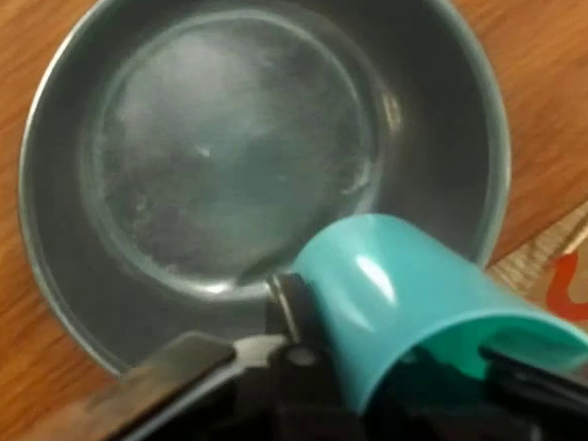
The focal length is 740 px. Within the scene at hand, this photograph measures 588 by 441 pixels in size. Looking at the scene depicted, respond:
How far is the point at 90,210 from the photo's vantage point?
21.9cm

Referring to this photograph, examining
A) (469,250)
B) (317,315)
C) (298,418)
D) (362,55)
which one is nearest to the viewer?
(298,418)

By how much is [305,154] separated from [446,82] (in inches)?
2.05

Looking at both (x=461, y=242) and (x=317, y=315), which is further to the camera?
(x=461, y=242)

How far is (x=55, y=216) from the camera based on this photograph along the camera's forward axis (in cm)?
19.1

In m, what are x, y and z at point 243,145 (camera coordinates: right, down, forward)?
(-0.016, -0.023, 0.229)

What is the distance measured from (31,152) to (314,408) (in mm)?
101

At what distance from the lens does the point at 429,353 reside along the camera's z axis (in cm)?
13.6

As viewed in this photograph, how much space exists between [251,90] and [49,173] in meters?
0.068

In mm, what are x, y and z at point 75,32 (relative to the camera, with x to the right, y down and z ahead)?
(-48, -41, 159)

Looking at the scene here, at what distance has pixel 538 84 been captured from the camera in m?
0.250

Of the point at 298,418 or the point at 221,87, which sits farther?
the point at 221,87

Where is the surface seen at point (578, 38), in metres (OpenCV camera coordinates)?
(0.087, -0.056, 0.249)

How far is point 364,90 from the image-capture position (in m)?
0.230

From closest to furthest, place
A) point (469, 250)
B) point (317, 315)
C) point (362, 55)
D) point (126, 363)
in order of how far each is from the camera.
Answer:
point (317, 315)
point (126, 363)
point (469, 250)
point (362, 55)

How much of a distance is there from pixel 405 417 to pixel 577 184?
173mm

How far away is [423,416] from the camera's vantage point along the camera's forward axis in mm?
109

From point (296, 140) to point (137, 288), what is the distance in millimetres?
67

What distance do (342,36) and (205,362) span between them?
0.423ft

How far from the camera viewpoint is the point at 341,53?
225mm

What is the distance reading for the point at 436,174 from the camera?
0.218 meters

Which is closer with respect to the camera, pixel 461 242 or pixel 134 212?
pixel 461 242

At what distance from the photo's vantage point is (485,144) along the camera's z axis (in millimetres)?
194
